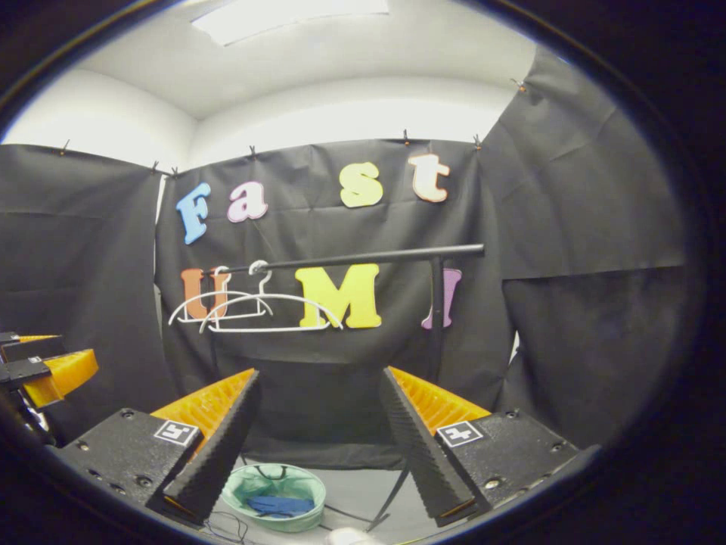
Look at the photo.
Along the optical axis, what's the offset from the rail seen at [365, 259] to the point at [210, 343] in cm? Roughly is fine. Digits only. 57
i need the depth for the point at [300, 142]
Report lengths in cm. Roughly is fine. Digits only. 120
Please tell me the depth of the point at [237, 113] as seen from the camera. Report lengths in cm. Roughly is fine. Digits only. 151
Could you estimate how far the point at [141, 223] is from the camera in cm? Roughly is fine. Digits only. 87
